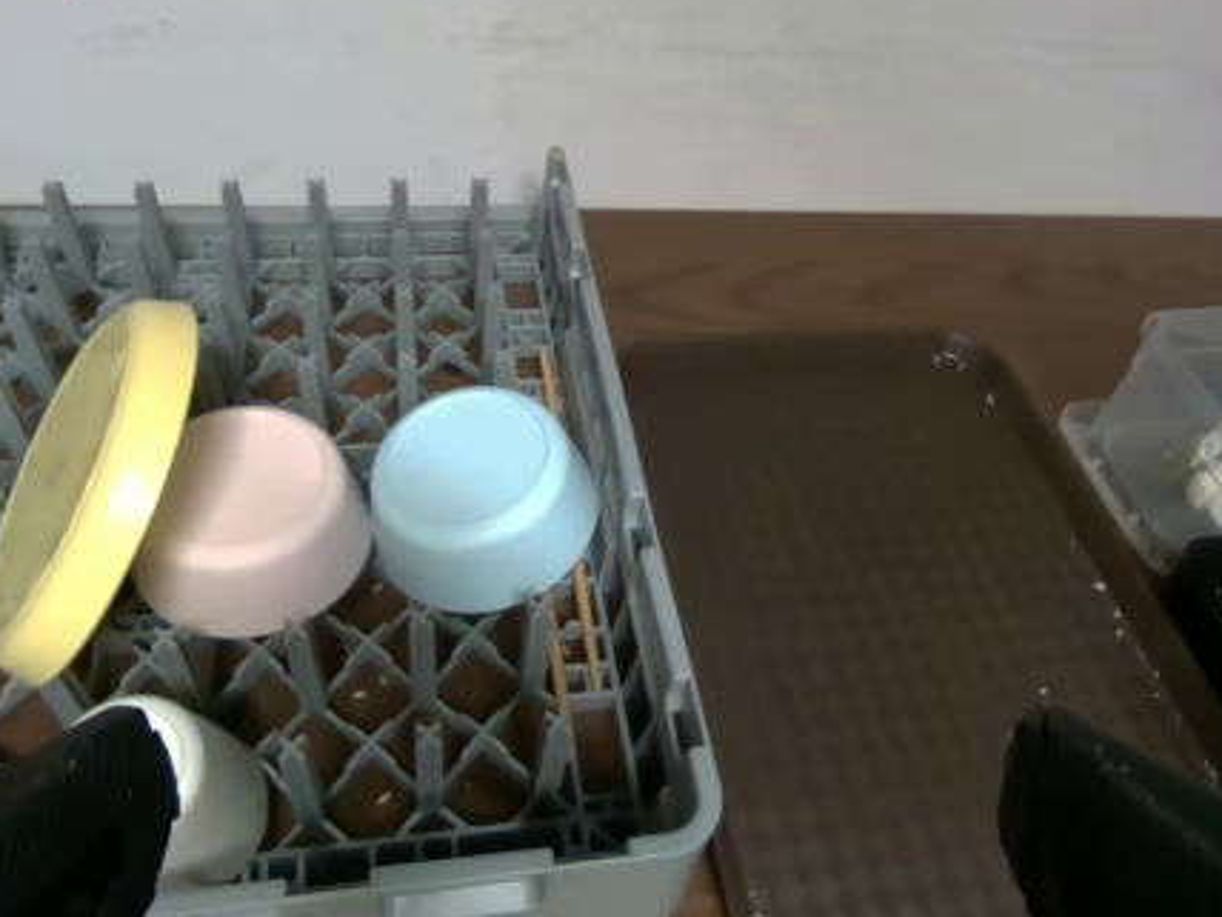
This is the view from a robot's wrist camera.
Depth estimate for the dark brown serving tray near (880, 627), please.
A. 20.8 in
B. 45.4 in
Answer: A. 20.8 in
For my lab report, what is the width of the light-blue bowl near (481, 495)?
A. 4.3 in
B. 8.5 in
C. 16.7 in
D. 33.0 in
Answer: A. 4.3 in
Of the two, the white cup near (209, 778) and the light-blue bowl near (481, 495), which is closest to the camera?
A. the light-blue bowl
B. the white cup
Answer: B. the white cup
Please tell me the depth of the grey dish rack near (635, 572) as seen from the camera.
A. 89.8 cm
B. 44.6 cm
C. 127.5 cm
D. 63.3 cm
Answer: B. 44.6 cm
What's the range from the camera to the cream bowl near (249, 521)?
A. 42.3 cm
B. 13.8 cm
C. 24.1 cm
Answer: A. 42.3 cm
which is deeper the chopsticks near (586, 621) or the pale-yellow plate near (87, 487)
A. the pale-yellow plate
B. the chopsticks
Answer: B. the chopsticks
